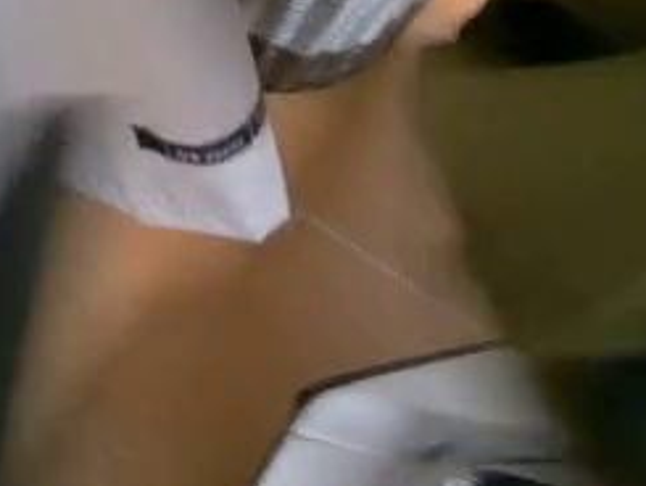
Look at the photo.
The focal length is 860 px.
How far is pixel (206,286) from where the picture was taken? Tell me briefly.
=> Looks like 79.5 cm.
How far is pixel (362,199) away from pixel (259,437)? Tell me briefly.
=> About 24.4 cm, straight-line.
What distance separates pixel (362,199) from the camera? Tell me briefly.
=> Maybe 84.7 cm.
